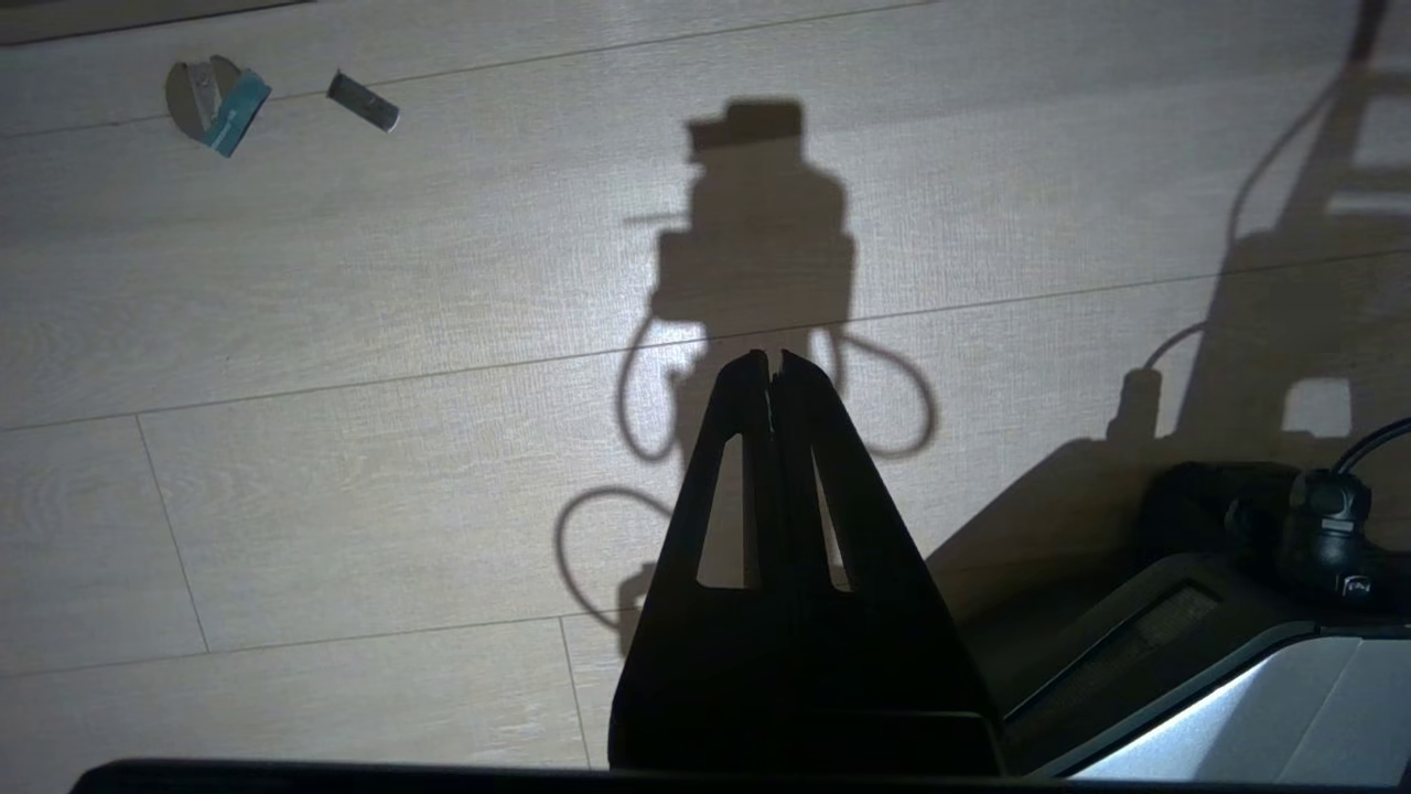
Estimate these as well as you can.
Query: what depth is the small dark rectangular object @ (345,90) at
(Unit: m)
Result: 0.484 m
